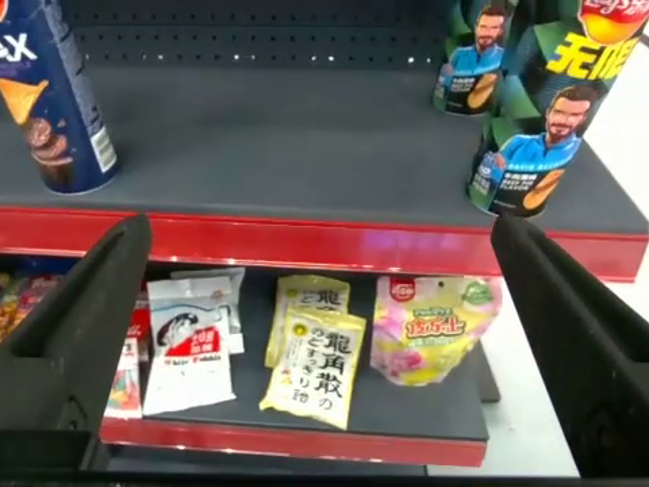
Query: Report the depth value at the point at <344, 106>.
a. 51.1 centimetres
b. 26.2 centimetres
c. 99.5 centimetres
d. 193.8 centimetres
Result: a
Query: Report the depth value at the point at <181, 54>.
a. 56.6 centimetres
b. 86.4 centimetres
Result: a
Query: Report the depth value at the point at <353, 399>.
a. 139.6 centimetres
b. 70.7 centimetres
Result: b
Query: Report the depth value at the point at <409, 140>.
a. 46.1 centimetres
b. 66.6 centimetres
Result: a
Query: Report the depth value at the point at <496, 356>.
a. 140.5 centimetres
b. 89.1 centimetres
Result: a
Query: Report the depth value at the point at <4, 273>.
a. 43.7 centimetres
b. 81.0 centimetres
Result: b
